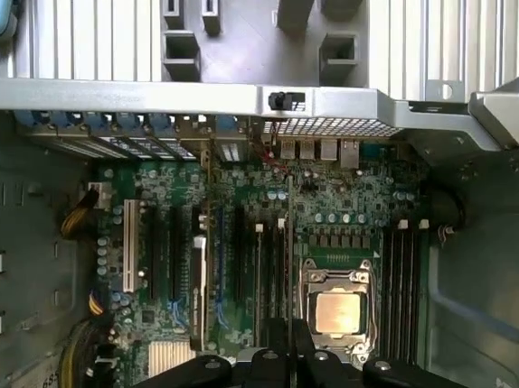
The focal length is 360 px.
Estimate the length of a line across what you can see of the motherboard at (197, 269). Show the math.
Actual span ≈ 27.6 cm
Edge pixels: (96, 277), (382, 255)
Span in the image = √((382 − 96)² + (277 − 255)²) = 287 px
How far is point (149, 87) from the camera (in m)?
0.188
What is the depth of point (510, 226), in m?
0.238
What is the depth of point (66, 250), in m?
0.297
